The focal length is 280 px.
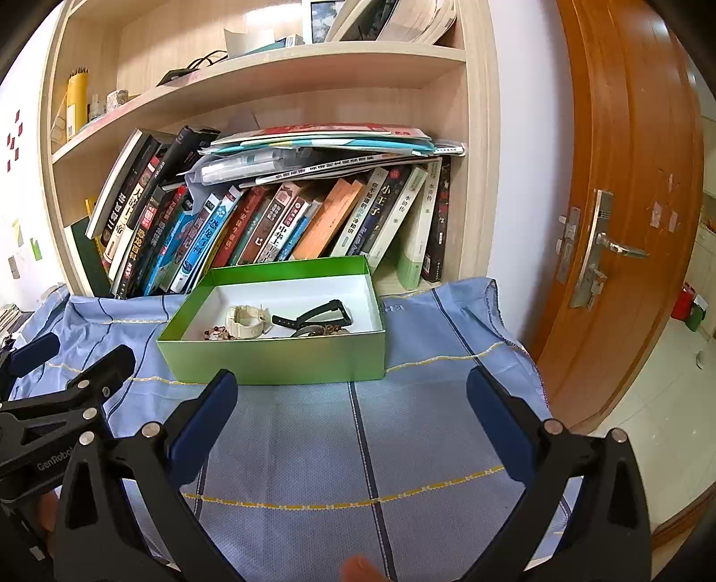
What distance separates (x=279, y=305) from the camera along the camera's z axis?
0.462 meters

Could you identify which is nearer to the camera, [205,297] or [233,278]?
[205,297]

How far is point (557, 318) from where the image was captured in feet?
1.208

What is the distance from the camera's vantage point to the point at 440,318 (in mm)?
417

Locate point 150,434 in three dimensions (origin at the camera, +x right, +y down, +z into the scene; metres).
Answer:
(-0.061, 0.043, 0.058)

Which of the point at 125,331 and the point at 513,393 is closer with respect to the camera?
the point at 513,393

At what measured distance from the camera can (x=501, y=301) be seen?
0.525m

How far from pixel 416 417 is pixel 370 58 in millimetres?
447

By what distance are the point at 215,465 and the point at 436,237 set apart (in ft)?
1.516

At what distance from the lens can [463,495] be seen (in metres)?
0.179

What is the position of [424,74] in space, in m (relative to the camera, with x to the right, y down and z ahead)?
(0.119, -0.364, 0.344)

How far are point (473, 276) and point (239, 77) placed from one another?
1.508 ft

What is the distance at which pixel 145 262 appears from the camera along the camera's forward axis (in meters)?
0.404

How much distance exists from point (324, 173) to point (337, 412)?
0.305m

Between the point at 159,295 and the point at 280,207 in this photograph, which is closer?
the point at 280,207

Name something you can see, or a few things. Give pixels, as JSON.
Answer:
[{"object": "orange door", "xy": [627, 223]}]

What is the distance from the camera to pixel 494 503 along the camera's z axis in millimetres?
164

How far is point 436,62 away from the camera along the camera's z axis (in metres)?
0.273
